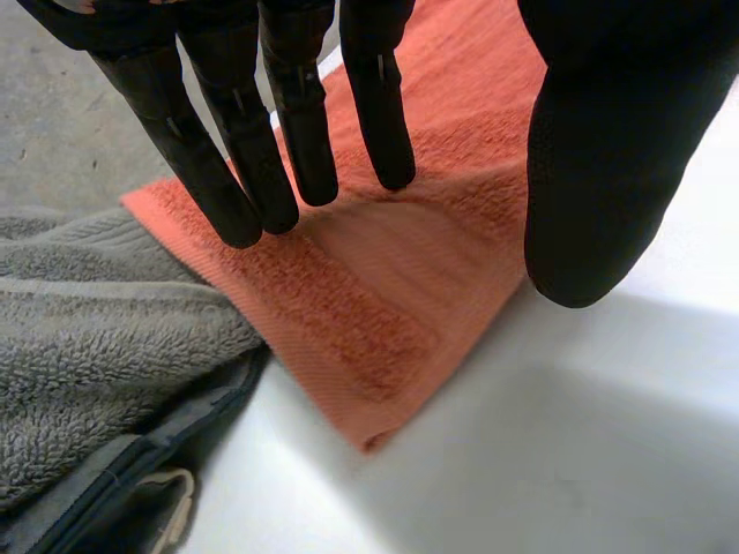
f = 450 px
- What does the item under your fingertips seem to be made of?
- Terry cloth fabric
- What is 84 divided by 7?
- 12
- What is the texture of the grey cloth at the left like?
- Fuzzy, with looped pile
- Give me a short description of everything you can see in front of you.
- Black fingers reach down from the top of the view over an orange-red towel, which lies with one corner pointing towards the bottom on a smooth white surface. A grey towel is bunched up at the left, with some dark material and a light strap or loop below it. A plain grey surface shows in the upper left corner.
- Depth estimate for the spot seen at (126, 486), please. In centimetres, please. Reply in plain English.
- Around 13.6 cm.
